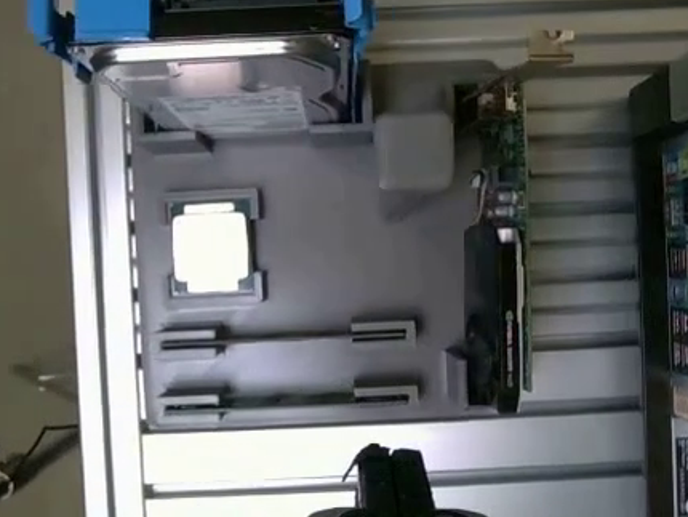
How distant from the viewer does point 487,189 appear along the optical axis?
31.9cm

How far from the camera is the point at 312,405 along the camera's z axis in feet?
1.166

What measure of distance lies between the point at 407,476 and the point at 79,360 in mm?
293

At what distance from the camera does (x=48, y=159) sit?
48.97 inches

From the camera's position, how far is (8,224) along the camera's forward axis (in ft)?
4.073

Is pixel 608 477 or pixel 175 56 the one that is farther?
pixel 608 477

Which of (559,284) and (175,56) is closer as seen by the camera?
(175,56)

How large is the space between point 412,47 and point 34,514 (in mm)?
1255

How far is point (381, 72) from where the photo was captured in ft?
1.215

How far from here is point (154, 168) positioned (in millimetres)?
367

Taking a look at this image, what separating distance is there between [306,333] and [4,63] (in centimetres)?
118.6

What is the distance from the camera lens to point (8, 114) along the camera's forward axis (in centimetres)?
125.0

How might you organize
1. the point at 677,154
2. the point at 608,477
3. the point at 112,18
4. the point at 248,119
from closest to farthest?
the point at 112,18
the point at 248,119
the point at 677,154
the point at 608,477

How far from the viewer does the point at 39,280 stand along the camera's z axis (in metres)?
1.236

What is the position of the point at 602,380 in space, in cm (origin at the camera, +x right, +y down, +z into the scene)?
(15.4, 7.2, 37.1)

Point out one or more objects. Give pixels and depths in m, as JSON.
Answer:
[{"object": "gray fixture", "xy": [311, 247], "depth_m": 0.365}]

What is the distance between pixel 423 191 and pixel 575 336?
0.615 feet

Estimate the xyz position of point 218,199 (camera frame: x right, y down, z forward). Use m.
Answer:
(-0.070, -0.033, 0.355)
